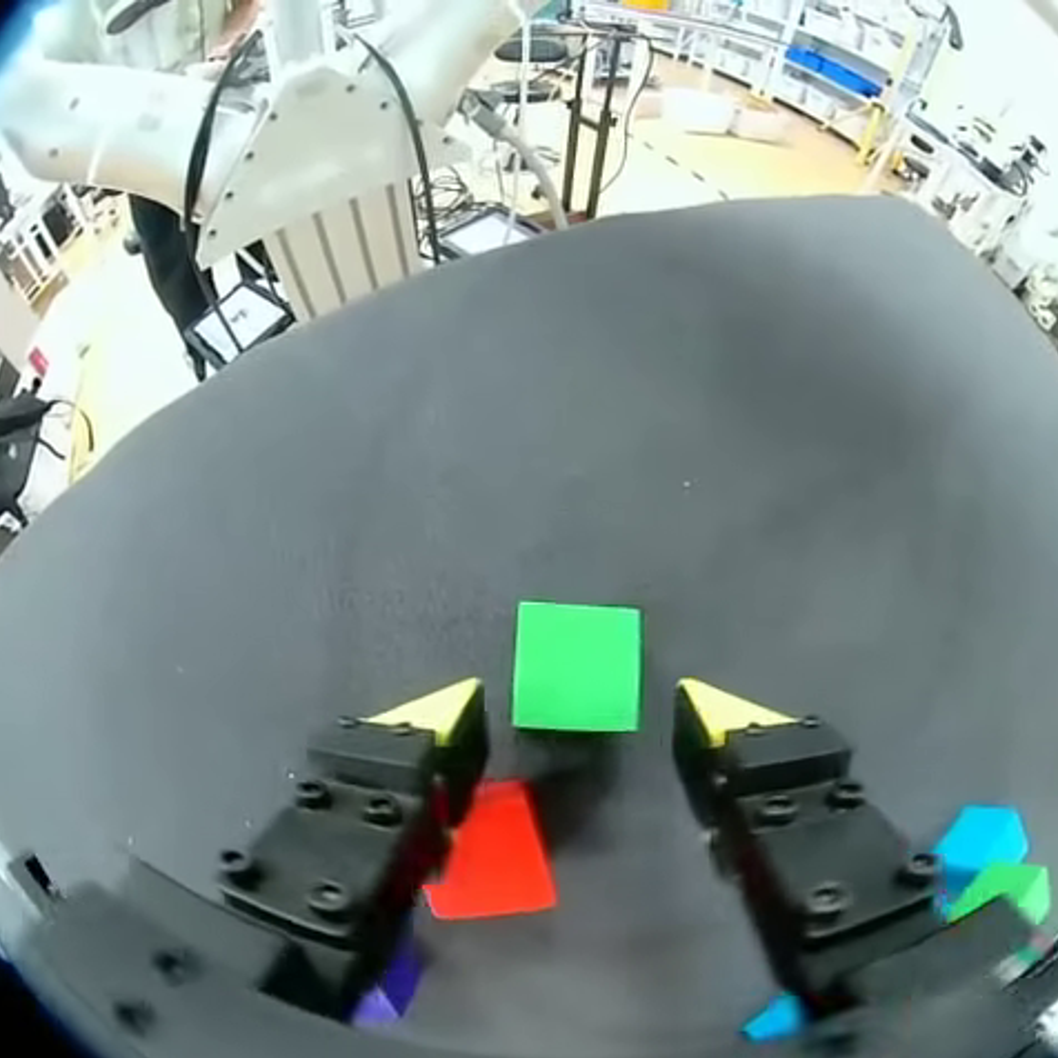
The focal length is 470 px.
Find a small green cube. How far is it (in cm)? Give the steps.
Position in the image: (579, 650)
Edge pixels: (514, 664), (638, 671)
Apparent size = sqrt((638 - 514)**2 + (671 - 664)**2) = 124 px
Real size ~ 2.9 cm
Depth = focal length * real size / apparent size = 470 * 2.9 / 124 = 11.0 cm
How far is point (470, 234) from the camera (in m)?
0.825
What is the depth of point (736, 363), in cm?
18.9
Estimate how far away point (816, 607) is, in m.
0.150
